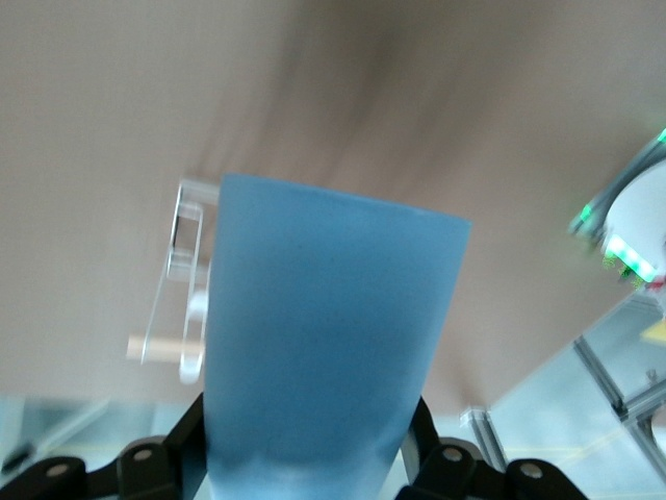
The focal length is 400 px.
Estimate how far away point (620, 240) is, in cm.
54.7
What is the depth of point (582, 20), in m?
0.381
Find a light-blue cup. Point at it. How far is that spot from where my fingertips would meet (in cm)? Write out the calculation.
Where the fingertips would meet: at (310, 407), depth ≈ 16.4 cm
Light-blue cup: at (331, 281), depth ≈ 9.4 cm
Ahead = object depth - fingertip depth = 9.4 - 16.4 = -7.0 cm
Right of the fingertips ≈ 0.9 cm
Down from the fingertips ≈ -5.6 cm
Total distance = sqrt(ahead^2 + right^2 + down^2) = sqrt((-7.0)^2 + 0.9^2 + (-5.6)^2) = 9.0 cm
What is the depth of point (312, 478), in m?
0.114
